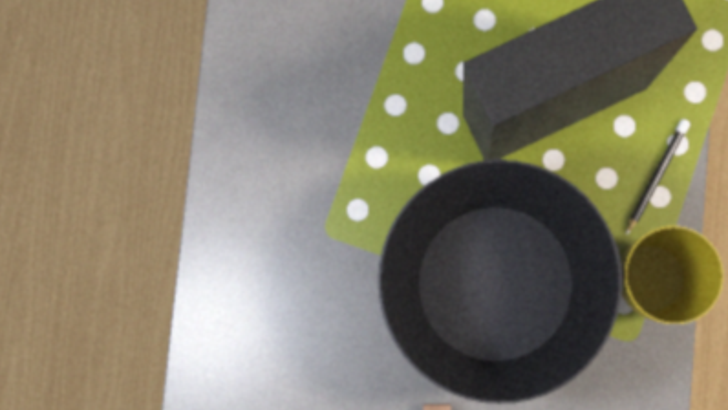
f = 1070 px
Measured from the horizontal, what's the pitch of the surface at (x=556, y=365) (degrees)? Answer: 77
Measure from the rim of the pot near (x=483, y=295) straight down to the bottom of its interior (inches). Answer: 5
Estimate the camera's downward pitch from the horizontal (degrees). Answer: 82
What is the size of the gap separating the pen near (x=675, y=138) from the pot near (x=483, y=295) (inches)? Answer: 2
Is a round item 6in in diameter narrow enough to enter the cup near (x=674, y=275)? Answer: No.
